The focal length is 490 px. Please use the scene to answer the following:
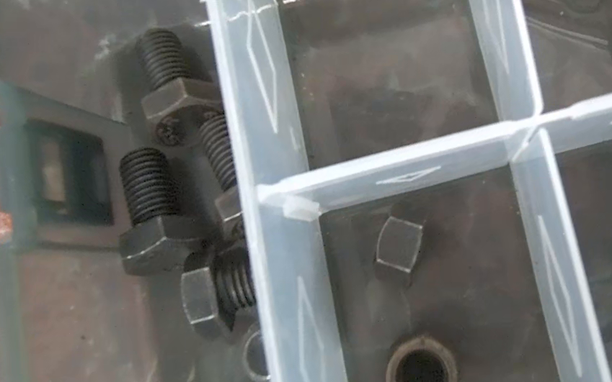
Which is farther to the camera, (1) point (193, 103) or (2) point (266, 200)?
(1) point (193, 103)

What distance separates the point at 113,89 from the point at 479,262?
132 mm

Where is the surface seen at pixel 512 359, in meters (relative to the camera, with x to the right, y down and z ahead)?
(0.063, 0.048, 0.141)

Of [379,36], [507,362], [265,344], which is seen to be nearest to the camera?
[265,344]

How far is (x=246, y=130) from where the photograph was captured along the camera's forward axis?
0.111m

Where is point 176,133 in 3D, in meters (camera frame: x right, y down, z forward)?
(-0.037, -0.017, 0.162)

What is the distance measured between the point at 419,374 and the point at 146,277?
0.090 meters

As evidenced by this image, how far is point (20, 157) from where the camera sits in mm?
137

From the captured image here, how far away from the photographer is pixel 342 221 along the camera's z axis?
158 mm

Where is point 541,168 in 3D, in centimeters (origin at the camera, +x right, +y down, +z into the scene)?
(5.2, -0.4, 9.9)

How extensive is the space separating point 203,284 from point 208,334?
0.014 metres

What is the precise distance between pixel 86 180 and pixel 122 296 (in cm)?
3.3

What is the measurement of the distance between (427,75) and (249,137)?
0.073 meters

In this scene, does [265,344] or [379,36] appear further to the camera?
[379,36]

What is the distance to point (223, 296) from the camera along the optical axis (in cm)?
14.8

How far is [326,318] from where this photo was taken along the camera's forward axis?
143mm

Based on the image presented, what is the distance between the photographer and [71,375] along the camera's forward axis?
0.465 feet

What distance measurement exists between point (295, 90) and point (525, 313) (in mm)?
101

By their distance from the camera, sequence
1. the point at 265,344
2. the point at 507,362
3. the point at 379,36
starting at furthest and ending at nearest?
1. the point at 379,36
2. the point at 507,362
3. the point at 265,344

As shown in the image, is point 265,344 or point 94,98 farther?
point 94,98

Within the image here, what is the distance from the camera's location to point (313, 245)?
14.6 centimetres

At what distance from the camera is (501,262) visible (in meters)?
0.144

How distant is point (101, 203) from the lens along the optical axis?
160 millimetres
